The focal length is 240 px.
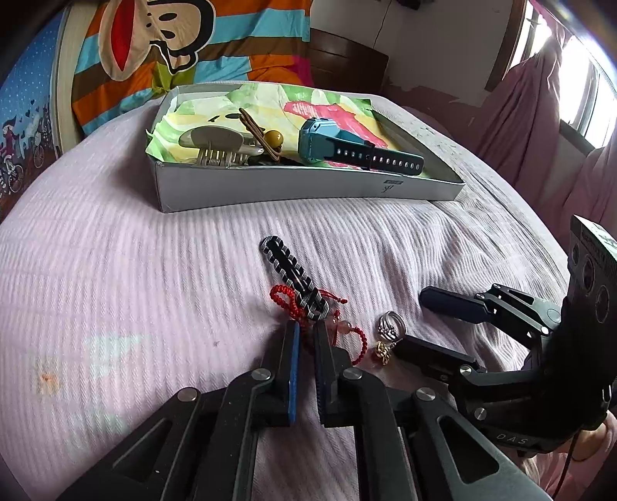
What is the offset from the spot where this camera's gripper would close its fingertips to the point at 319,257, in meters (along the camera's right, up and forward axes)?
(0.009, 0.041, 0.012)

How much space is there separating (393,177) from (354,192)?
38 millimetres

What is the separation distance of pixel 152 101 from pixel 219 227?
32.6 cm

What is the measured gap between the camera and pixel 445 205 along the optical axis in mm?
250

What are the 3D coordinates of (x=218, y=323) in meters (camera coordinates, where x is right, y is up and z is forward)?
(-0.037, -0.023, 0.094)

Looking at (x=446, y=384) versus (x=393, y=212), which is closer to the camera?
(x=446, y=384)

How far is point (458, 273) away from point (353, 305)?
11.0cm

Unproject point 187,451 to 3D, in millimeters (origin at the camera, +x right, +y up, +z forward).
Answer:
(-32, -50, 45)

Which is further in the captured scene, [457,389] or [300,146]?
[300,146]

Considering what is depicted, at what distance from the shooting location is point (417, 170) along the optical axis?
17.5 cm

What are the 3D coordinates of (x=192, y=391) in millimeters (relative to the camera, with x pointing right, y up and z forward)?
(-38, -42, 66)

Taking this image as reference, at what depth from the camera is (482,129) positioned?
29.41 inches

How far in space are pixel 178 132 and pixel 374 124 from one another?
32.1 centimetres

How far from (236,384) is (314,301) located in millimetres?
63

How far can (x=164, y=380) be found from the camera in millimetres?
69

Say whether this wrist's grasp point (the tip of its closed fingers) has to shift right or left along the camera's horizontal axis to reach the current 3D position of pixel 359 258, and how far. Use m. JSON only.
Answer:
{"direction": "right", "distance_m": 0.035}

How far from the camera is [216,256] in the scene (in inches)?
4.63

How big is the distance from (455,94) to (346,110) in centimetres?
115.0

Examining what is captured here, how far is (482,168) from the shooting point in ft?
1.179

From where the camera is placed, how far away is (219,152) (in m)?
0.131

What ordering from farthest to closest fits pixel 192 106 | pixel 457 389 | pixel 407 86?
pixel 407 86
pixel 192 106
pixel 457 389

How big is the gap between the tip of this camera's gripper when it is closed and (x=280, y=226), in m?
0.065

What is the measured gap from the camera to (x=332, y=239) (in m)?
0.153

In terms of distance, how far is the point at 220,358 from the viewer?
0.278ft

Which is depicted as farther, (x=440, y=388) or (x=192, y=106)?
(x=192, y=106)

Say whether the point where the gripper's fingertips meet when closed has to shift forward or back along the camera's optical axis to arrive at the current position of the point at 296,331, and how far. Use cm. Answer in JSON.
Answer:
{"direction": "back", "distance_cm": 2.7}

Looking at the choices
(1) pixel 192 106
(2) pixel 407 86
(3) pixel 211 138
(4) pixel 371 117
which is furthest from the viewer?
(2) pixel 407 86
